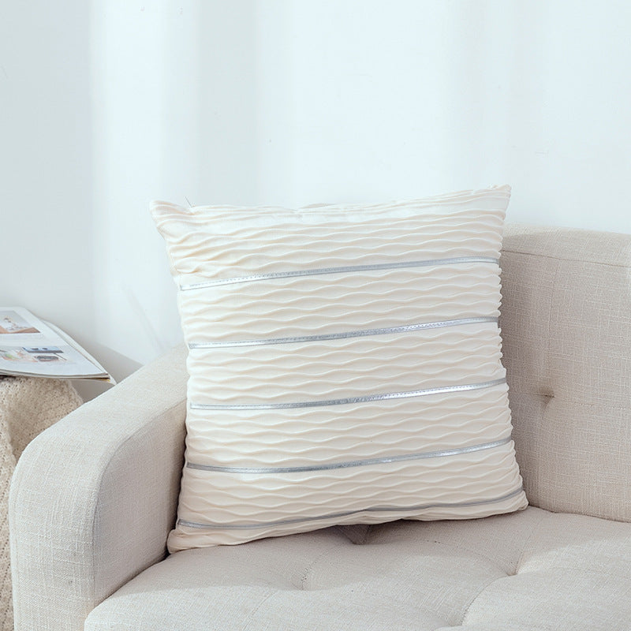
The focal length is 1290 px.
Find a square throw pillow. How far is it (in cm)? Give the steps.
Location: (341, 366)
Opposite edges: (170, 549), (505, 186)
Size in pixels = √((505 − 170)² + (549 − 186)²) = 494 px
Real size ≈ 60.0 cm
Distance from the camera = focal length × real size ÷ size in pixels = 1290 × 60.0 ÷ 494 = 156.7 cm
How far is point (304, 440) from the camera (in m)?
1.539
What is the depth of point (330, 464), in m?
1.543
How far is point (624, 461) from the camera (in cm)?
165.3
